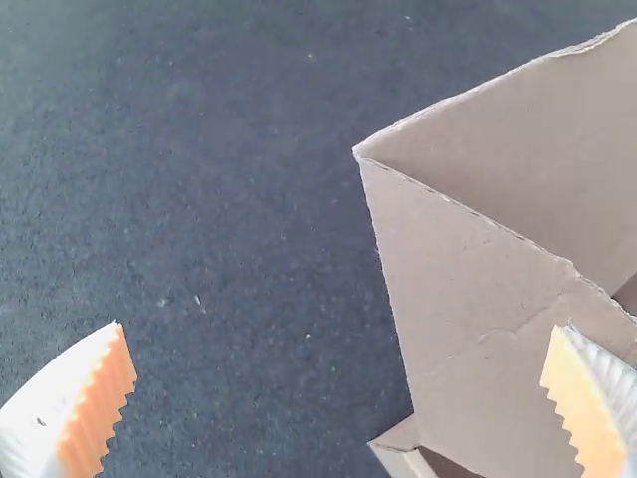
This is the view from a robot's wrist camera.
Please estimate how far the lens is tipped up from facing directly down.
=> 20 deg
